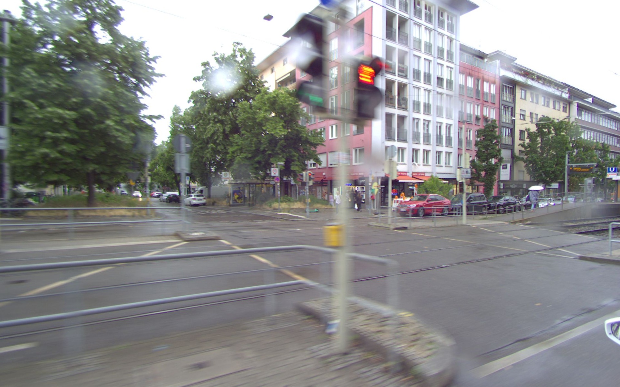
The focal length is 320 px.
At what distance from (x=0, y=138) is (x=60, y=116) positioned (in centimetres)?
902

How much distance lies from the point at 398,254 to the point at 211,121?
30033mm

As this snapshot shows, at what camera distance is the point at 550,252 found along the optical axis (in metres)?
8.36

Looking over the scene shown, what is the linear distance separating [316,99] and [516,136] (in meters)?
50.4

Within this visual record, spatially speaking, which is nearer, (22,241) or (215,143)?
(22,241)

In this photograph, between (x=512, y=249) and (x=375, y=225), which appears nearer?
(x=512, y=249)

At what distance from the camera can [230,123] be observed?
35892mm

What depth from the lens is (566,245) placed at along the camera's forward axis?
966cm

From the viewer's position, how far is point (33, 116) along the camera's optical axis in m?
14.2

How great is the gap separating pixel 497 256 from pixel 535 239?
163 inches

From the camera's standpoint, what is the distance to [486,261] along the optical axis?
7274mm

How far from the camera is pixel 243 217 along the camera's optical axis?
19981 mm

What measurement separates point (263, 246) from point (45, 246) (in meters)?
5.35

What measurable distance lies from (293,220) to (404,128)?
1871 centimetres

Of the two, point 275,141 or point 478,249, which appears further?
point 275,141

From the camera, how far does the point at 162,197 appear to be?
191 feet

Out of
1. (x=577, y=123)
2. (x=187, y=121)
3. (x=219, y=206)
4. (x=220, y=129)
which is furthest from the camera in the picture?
(x=577, y=123)

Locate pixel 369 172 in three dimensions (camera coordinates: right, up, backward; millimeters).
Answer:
(4363, 1706, -24116)

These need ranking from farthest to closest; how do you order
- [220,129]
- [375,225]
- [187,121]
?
[187,121], [220,129], [375,225]

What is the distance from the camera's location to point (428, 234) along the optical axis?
457 inches

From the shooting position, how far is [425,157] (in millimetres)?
33445

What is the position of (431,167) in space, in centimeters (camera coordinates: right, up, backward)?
(1235, 287, -3298)

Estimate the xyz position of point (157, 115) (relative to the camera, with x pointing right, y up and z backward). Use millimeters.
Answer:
(-9773, 4844, -19994)
